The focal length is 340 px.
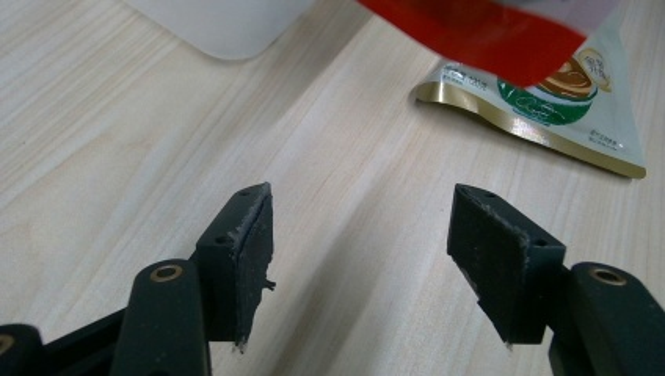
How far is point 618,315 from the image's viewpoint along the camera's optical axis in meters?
0.054

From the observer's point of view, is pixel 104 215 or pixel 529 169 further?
pixel 529 169

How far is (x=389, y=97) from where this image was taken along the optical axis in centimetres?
17.6

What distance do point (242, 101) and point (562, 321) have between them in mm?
148

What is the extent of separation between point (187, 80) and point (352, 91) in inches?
3.18

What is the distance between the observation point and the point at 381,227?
5.89 inches

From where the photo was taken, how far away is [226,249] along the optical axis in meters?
0.064

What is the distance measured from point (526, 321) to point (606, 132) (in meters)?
0.161

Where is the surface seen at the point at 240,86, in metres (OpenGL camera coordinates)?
(-0.045, 0.050, -0.166)

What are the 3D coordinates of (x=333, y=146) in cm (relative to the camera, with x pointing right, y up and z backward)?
(0.0, 2.0, -16.1)

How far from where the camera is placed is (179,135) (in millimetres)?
152

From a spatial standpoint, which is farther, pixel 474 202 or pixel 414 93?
pixel 414 93

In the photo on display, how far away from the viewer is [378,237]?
5.82 inches

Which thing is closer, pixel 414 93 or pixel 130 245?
pixel 130 245

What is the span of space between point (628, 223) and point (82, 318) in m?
0.243

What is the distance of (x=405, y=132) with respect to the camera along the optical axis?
0.170 m

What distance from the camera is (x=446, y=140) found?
171 millimetres

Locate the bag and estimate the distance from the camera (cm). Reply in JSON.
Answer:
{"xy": [565, 101], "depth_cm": 17.4}
